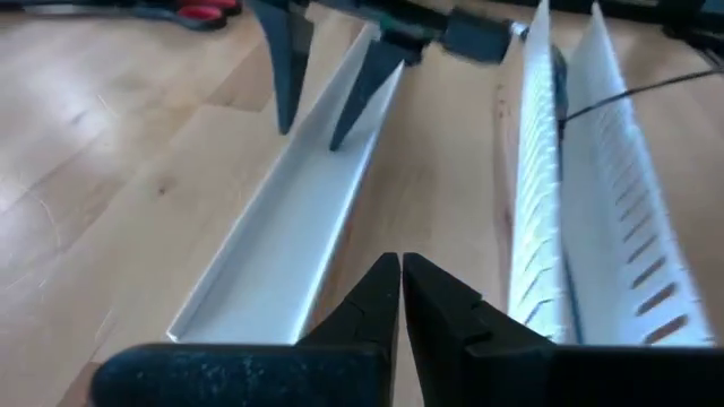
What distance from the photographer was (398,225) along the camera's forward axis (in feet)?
0.68

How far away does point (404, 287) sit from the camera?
92 mm

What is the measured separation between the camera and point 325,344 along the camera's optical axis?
0.06 meters

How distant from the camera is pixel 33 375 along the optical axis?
142mm

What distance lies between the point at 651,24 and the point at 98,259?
0.63 meters

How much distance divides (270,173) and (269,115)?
0.212 ft

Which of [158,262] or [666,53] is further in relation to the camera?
[666,53]

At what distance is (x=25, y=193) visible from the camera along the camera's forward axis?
8.07 inches

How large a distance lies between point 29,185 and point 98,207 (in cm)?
4.8

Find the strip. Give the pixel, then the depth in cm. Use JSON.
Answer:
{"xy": [283, 260], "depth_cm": 18.6}

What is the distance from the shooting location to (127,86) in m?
0.28

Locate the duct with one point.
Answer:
(566,226)

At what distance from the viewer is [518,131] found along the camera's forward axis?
0.921 feet

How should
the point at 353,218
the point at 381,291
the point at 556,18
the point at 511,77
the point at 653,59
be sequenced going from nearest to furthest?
the point at 381,291 < the point at 353,218 < the point at 511,77 < the point at 653,59 < the point at 556,18

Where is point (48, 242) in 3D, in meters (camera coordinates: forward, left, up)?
(0.184, 0.161, -0.019)

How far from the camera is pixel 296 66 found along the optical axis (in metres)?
0.22

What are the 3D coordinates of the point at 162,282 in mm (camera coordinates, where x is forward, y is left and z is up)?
(173, 96, -36)

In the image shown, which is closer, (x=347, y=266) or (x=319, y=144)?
(x=347, y=266)

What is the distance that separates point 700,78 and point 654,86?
2.58 inches
